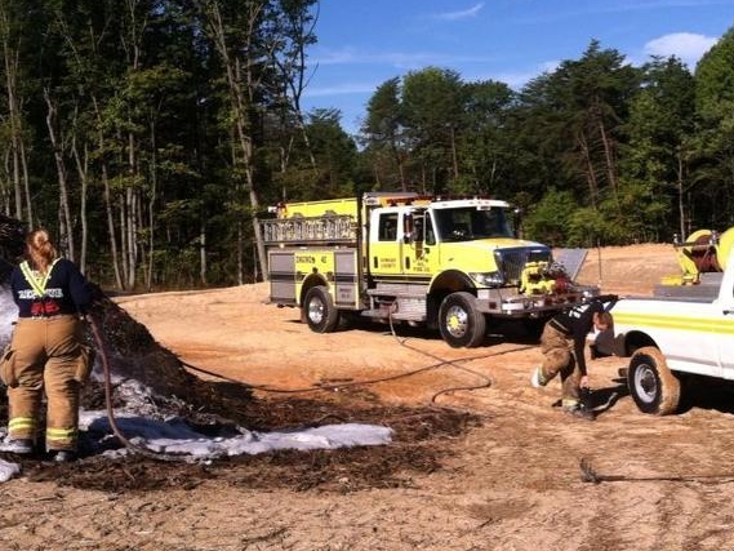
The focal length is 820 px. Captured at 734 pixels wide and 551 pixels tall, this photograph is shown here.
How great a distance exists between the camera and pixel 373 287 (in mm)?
17344

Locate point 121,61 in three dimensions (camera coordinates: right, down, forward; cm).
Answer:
(-1378, -1208, 4674)

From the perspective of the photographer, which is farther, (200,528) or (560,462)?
(560,462)

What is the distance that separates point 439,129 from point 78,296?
202 ft

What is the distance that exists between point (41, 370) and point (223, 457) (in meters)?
1.58

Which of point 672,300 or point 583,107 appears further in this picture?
point 583,107

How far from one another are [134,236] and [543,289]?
3517cm

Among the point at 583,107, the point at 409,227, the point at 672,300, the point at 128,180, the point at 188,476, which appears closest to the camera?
the point at 188,476

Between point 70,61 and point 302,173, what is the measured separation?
602 inches

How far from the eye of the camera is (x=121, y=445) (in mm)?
6767

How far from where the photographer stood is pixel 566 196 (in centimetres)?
5807

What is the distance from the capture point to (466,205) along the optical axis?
15.9 m

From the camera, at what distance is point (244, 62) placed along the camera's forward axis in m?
44.0

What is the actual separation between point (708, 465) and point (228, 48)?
131 feet

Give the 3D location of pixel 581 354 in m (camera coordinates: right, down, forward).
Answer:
(2.56, 0.94, 9.70)

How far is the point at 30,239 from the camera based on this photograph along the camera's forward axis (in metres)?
6.42

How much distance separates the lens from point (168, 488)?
597cm

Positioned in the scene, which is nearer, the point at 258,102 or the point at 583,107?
the point at 258,102

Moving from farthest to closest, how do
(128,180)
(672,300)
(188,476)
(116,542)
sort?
(128,180) → (672,300) → (188,476) → (116,542)

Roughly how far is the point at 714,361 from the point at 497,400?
319cm

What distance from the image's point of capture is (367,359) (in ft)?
47.4

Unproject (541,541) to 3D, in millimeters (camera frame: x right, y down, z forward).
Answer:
(1086, 1654, 5096)

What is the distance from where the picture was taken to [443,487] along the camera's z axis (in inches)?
256
